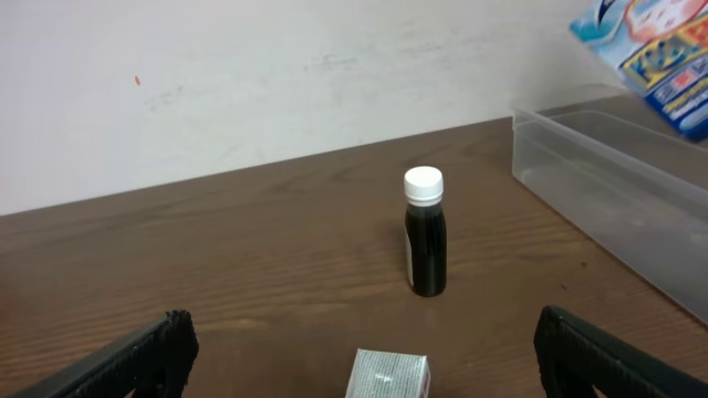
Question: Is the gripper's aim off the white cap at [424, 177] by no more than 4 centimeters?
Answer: No.

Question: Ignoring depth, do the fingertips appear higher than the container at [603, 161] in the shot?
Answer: No.

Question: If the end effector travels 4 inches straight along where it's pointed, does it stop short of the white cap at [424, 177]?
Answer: Yes.

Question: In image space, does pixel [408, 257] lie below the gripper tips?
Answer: No.

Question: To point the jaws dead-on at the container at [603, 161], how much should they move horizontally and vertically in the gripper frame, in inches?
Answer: The in-plane displacement from the gripper axis to the container at [603, 161] amounts to 8.5 inches right and 1.4 inches down.

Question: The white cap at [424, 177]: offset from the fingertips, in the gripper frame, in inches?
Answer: It's 2.1 inches right, 1.4 inches down and 7.3 inches forward in the gripper's frame.

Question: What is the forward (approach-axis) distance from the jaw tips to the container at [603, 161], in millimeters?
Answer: Around 225 millimeters to go.

